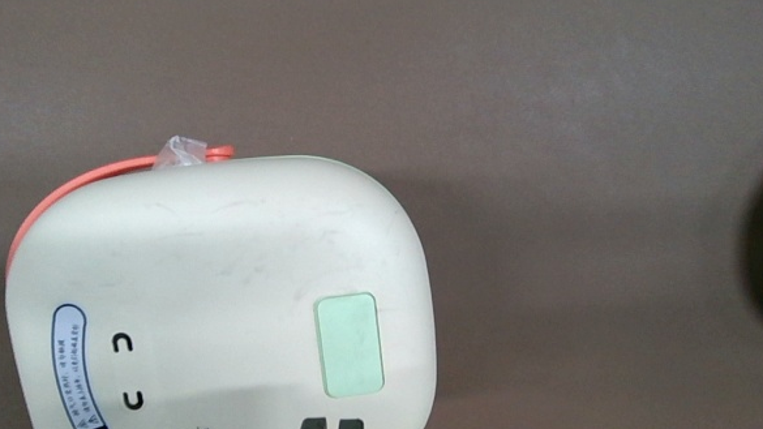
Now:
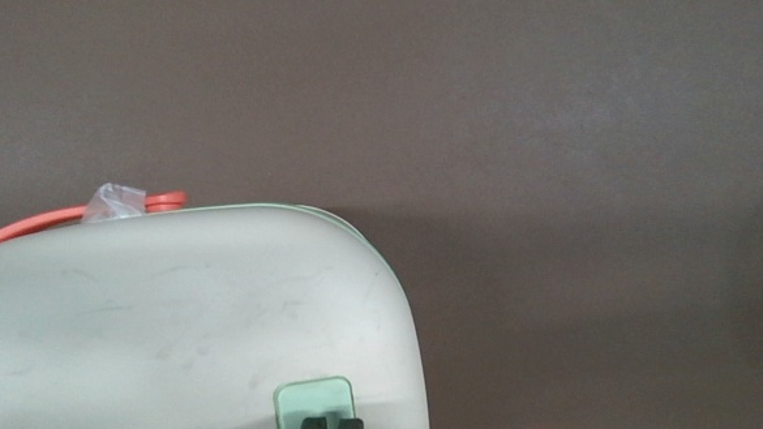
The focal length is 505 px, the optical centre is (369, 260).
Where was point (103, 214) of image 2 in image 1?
[170, 162]
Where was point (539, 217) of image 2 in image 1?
[532, 182]
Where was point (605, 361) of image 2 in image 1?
[588, 313]
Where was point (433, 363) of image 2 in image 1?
[435, 312]
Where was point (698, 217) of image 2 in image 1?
[675, 184]
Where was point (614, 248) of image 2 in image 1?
[599, 211]
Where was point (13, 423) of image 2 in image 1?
[107, 325]
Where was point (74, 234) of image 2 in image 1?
[152, 176]
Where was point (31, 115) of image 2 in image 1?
[78, 82]
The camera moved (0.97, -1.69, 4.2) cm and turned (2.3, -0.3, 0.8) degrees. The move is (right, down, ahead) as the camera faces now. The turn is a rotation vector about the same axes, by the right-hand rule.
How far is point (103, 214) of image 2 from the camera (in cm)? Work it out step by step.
In image 1: (170, 162)
Lens distortion: small
With the camera's turn undone = (170, 162) rotated by (-2.3, 0.3, -0.8) degrees = (173, 186)
Parallax in x = 173 − 103 = 70 px
Pixels from centre = 173 − 369 = -196 px
Depth = (focal length × move right − pixels from centre × move ahead) / parallax = (505 × 0.97 − (-196) × 4.2) / 70 = (489.85 − (-823.2)) / 70 = 1313.05 / 70 = 18.8 cm
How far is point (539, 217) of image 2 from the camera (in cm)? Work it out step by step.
In image 1: (532, 182)
Lens distortion: small
With the camera's turn undone = (532, 182) rotated by (-2.3, 0.3, -0.8) degrees = (533, 200)
Parallax in y = 200 − 217 = -17 px
Pixels from centre = 200 − 260 = -60 px
Depth = (focal length × move down − pixels from centre × move ahead) / parallax = (505 × (-1.69) − (-60) × 4.2) / (-17) = (-853.45 − (-252)) / (-17) = -601.45 / (-17) = 35.4 cm
